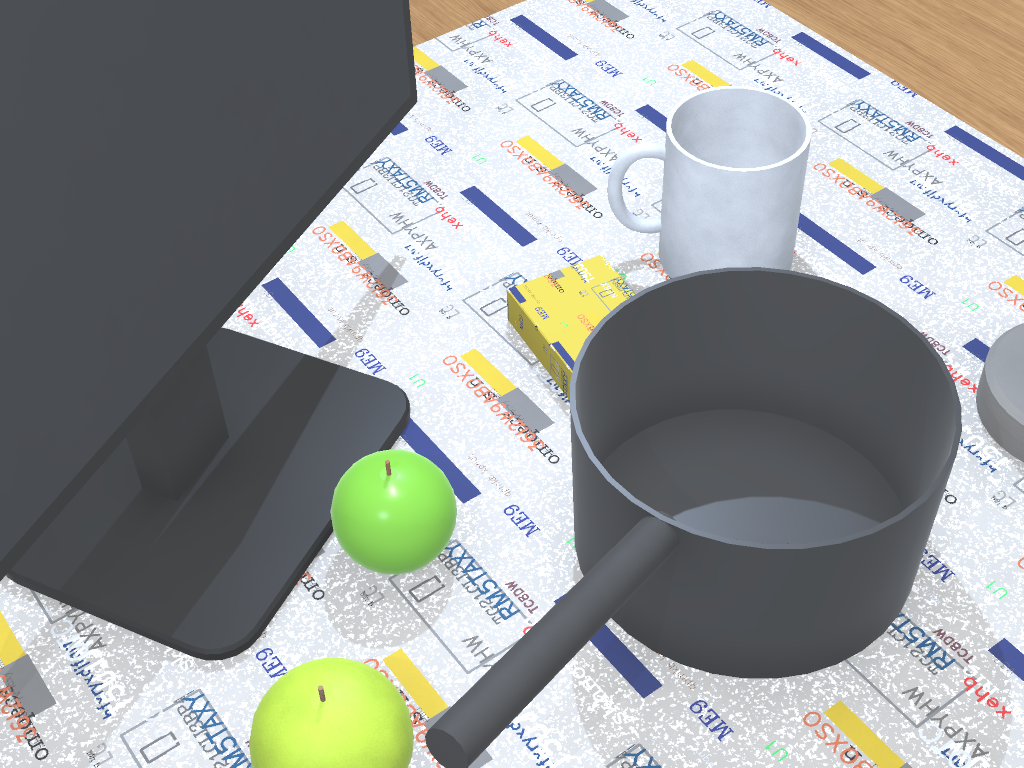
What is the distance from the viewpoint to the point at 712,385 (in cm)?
87.6

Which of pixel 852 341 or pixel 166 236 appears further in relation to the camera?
pixel 852 341

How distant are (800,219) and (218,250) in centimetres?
43.6

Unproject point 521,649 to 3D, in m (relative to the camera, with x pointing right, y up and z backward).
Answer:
(0.004, -0.114, -0.619)

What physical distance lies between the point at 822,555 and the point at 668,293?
19.4 cm

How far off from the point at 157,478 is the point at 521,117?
43.8cm

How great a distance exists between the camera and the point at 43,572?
810 mm

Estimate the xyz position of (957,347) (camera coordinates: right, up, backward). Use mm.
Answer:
(286, 23, -930)

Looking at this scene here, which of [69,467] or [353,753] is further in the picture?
[69,467]

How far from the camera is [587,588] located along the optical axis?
651 millimetres

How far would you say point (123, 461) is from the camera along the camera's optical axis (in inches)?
34.12

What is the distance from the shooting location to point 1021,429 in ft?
2.766

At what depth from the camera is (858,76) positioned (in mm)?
1143

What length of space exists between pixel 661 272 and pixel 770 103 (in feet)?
0.436

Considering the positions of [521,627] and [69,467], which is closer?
[69,467]

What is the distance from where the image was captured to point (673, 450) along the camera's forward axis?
2.852ft

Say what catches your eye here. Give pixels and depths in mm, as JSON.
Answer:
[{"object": "mug", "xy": [721, 197], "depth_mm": 908}, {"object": "pot", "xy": [743, 457], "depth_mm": 864}]

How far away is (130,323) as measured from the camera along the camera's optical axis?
2.392 feet
